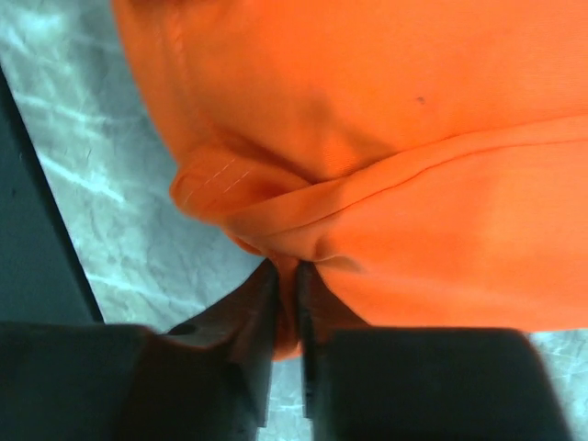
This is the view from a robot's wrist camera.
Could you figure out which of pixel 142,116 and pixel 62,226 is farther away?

pixel 62,226

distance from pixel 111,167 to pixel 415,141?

109 mm

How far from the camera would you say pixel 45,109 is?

120 mm

